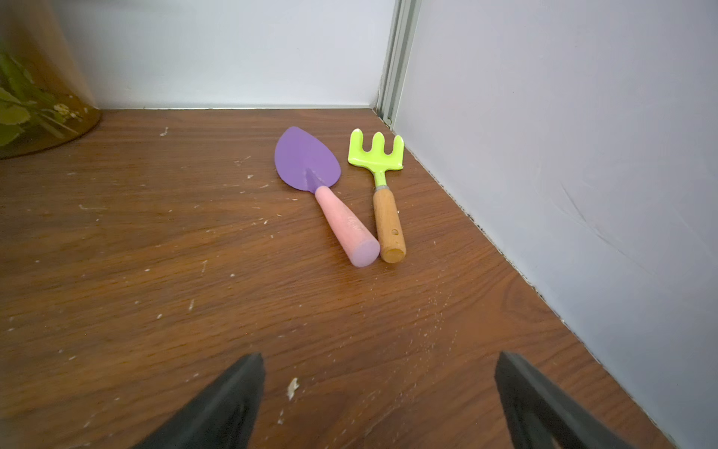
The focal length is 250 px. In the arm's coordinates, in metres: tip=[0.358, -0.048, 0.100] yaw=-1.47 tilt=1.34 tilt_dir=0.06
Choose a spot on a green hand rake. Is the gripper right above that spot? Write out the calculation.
Green hand rake: pixel (374, 152)
Where the gripper would land: (351, 433)
Error right in the picture ≈ 0.014 m
Error up in the picture ≈ 0.281 m
Picture right, in the arm's axes = (cos(yaw), sin(yaw)) = (cos(-1.47), sin(-1.47)) = (0.101, -0.995)
Picture up, in the arm's axes = (-sin(yaw), cos(yaw)) = (0.995, 0.101)
Move = error right × picture right + error up × picture up = 0.014 × (0.101, -0.995) + 0.281 × (0.995, 0.101) = (0.281, 0.014) m
Goal = tip + move = (0.358, -0.048) + (0.281, 0.014) = (0.639, -0.034) m
Length of the move = √(0.281² + 0.014²) = 0.281 m
Lined up (within 0.02 m)? 0.281 ≥ 0.02, so no
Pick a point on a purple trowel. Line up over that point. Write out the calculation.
Purple trowel: pixel (306, 159)
Where the gripper would land: (351, 433)
Error right in the picture ≈ -0.071 m
Error up in the picture ≈ 0.252 m
Picture right, in the arm's axes = (cos(yaw), sin(yaw)) = (cos(-1.47), sin(-1.47)) = (0.101, -0.995)
Picture up, in the arm's axes = (-sin(yaw), cos(yaw)) = (0.995, 0.101)
Move = error right × picture right + error up × picture up = -0.071 × (0.101, -0.995) + 0.252 × (0.995, 0.101) = (0.244, 0.096) m
Goal = tip + move = (0.358, -0.048) + (0.244, 0.096) = (0.602, 0.048) m
Length of the move = √(0.244² + 0.096²) = 0.262 m
Lined up before the move (within 0.02 m)? 0.262 ≥ 0.02, so no
